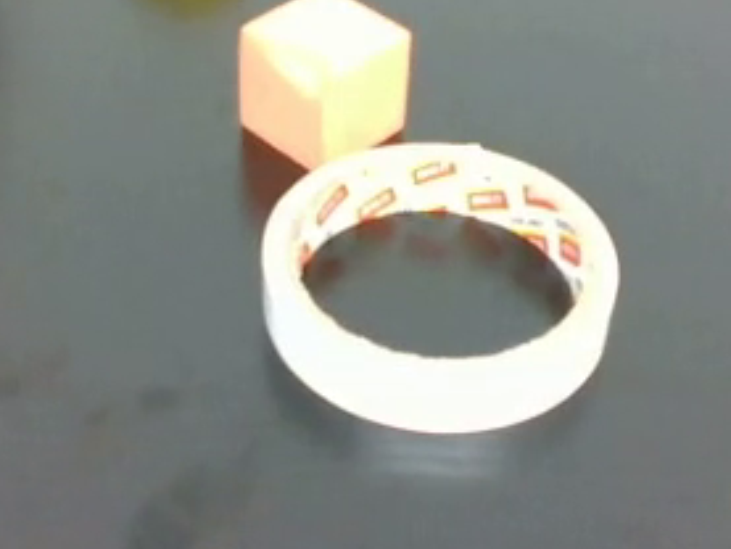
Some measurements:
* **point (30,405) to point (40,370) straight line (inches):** 0.5
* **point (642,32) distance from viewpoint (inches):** 22.0
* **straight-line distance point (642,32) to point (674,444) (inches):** 7.6
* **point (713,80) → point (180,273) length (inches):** 7.9
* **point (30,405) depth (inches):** 16.3
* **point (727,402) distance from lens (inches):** 16.8
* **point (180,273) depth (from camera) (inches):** 17.9
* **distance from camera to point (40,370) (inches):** 16.6
